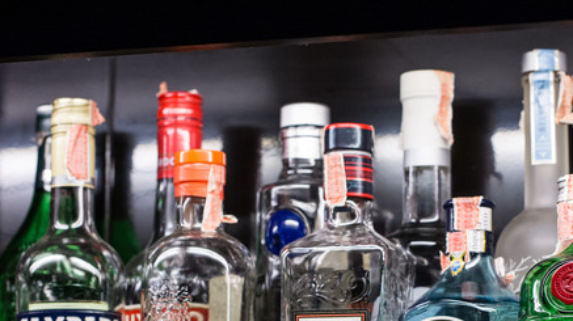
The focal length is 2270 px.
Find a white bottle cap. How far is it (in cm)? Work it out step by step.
Pixel: (426, 117)
Edges: (426, 70), (426, 164)
Span in the image = 164 - 70 = 94 px
Real span ~ 6.5 cm
Distance = focal length * real span / span in the image = 2270 * 6.5 / 94 = 157.0 cm
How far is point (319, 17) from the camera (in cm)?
123.4
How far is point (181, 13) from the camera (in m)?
1.245
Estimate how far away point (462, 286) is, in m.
1.435
